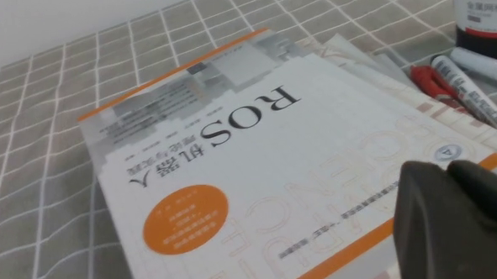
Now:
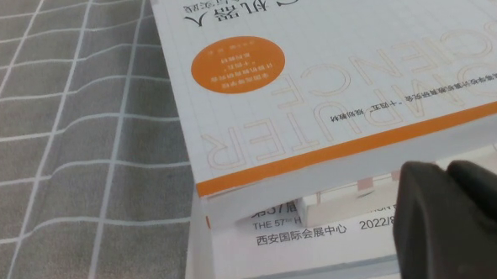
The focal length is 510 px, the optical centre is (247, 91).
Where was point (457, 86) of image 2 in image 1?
[384, 191]
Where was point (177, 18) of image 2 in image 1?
[122, 184]
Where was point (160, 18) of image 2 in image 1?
[107, 188]
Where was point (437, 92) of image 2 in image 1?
[368, 202]
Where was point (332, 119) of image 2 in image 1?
[281, 256]
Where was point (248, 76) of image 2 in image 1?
[197, 230]
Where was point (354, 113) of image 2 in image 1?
[299, 244]
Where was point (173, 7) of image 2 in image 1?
[118, 173]
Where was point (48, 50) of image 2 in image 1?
[10, 239]
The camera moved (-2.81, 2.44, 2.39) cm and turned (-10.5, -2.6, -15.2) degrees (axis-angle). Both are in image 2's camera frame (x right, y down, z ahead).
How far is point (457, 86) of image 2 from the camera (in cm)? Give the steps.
Match in image 1: (384, 191)
Lens distortion: small
Corrected for the turn = (384, 191) rotated by (10.5, 2.6, 15.2) degrees = (387, 133)
Disparity in x = 387 - 457 = -70 px
Pixels from centre = 387 - 247 = 140 px
Depth = (focal length * move right - pixels from centre * move ahead) / disparity = (510 * (-2.81) - 140 * 2.39) / (-70) = (-1433.1 - 334.6) / (-70) = -1767.7 / (-70) = 25.3 cm
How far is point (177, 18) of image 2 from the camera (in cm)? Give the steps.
Match in image 1: (122, 184)
Lens distortion: small
Corrected for the turn = (122, 184) rotated by (10.5, 2.6, 15.2) degrees = (140, 58)
Disparity in y = 58 - 18 = 40 px
Pixels from centre = 58 - 91 = -33 px
Depth = (focal length * move down - pixels from centre * move ahead) / disparity = (510 * 2.44 - (-33) * 2.39) / 40 = (1244.4 - (-78.87)) / 40 = 1323.27 / 40 = 33.1 cm
